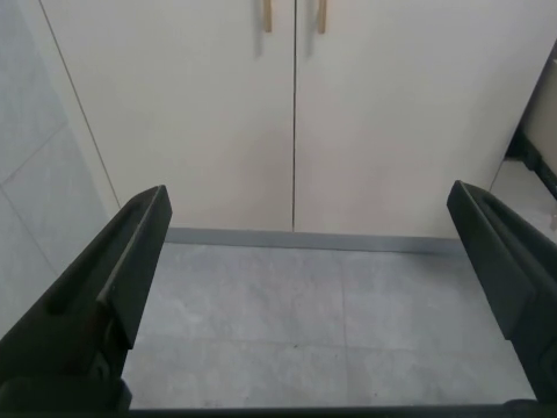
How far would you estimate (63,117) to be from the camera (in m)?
0.712

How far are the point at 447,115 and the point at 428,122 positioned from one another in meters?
0.033

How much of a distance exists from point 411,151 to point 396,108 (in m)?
0.101

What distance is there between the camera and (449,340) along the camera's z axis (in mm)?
806

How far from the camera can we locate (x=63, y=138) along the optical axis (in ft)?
2.347

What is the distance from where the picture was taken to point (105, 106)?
2.307 ft

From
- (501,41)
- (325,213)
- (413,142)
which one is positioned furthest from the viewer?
(325,213)

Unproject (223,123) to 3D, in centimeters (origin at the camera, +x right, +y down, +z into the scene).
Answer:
(-10.4, -16.0, 71.4)

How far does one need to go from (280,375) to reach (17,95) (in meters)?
0.683

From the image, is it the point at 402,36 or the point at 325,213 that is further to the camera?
the point at 325,213

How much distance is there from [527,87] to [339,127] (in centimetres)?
31.9

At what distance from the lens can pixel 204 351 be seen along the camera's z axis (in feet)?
2.624

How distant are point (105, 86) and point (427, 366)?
828 millimetres

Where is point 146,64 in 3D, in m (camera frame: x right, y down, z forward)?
(-0.225, -0.246, 0.644)

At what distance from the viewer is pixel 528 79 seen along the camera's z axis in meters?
0.615

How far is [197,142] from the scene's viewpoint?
2.441 ft

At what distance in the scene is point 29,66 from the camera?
0.621m

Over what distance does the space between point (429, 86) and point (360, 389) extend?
580mm

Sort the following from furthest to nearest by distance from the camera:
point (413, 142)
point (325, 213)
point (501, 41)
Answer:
point (325, 213) > point (413, 142) > point (501, 41)

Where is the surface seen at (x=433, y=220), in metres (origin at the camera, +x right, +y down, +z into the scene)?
(0.349, 0.025, 0.847)

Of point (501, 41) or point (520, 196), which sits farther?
point (520, 196)

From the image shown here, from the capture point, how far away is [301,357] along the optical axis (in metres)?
0.786
